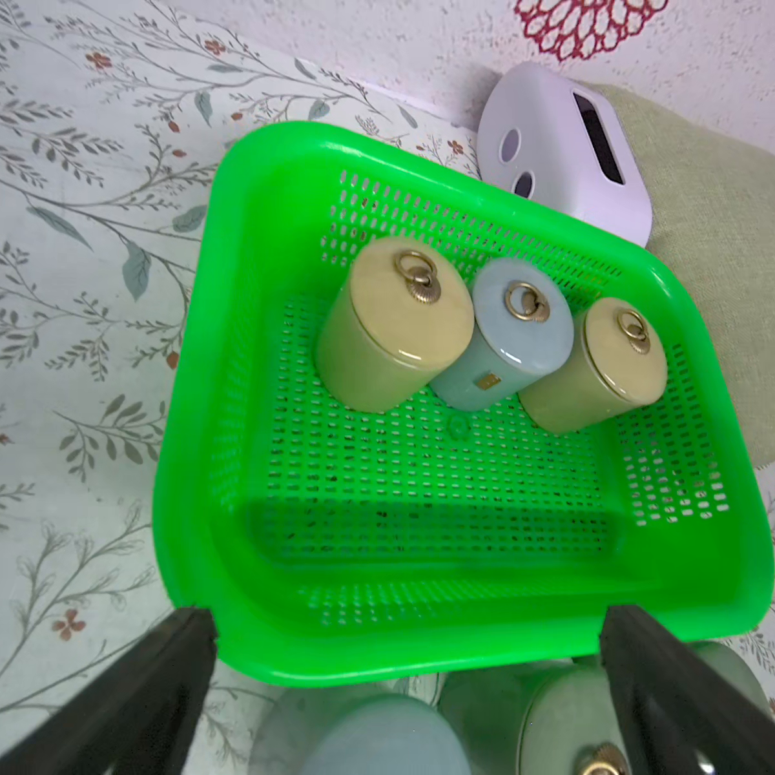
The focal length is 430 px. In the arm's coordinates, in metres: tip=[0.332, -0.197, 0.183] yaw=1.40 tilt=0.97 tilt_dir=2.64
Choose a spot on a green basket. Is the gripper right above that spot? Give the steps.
Green basket: at (417, 539)
Going straight down, the gripper lands at: (315, 614)
Offset right in the image ≈ 0.080 m
Offset up in the image ≈ 0.037 m
Image right, in the arm's axes = (cos(yaw), sin(yaw)) = (cos(1.40), sin(1.40)) = (0.170, 0.985)
Image up, in the arm's axes = (-sin(yaw), cos(yaw)) = (-0.985, 0.170)
Move = offset right × image right + offset up × image up = 0.080 × (0.170, 0.985) + 0.037 × (-0.985, 0.170) = (-0.023, 0.085) m
New position = tip + move = (0.332, -0.197) + (-0.023, 0.085) = (0.309, -0.112) m
Distance to move = √((-0.023)² + 0.085²) = 0.088 m
Lined up (within 0.02 m)? 0.088 ≥ 0.02, so no
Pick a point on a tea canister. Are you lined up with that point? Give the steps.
Tea canister: at (400, 321)
Going straight down, the gripper lands at: (315, 614)
Offset right in the image ≈ 0.029 m
Offset up in the image ≈ 0.130 m
Image right, in the arm's axes = (cos(yaw), sin(yaw)) = (cos(1.40), sin(1.40)) = (0.170, 0.985)
Image up, in the arm's axes = (-sin(yaw), cos(yaw)) = (-0.985, 0.170)
Move = offset right × image right + offset up × image up = 0.029 × (0.170, 0.985) + 0.130 × (-0.985, 0.170) = (-0.123, 0.051) m
New position = tip + move = (0.332, -0.197) + (-0.123, 0.051) = (0.209, -0.146) m
Distance to move = √((-0.123)² + 0.051²) = 0.133 m
Lined up (within 0.02 m)? 0.133 ≥ 0.02, so no
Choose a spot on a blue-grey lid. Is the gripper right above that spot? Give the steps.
Blue-grey lid: at (533, 343)
Going straight down, the gripper lands at: (315, 614)
Offset right in the image ≈ 0.118 m
Offset up in the image ≈ 0.138 m
Image right, in the arm's axes = (cos(yaw), sin(yaw)) = (cos(1.40), sin(1.40)) = (0.170, 0.985)
Image up, in the arm's axes = (-sin(yaw), cos(yaw)) = (-0.985, 0.170)
Move = offset right × image right + offset up × image up = 0.118 × (0.170, 0.985) + 0.138 × (-0.985, 0.170) = (-0.116, 0.140) m
New position = tip + move = (0.332, -0.197) + (-0.116, 0.140) = (0.216, -0.057) m
Distance to move = √((-0.116)² + 0.140²) = 0.182 m
Lined up (within 0.02 m)? 0.182 ≥ 0.02, so no
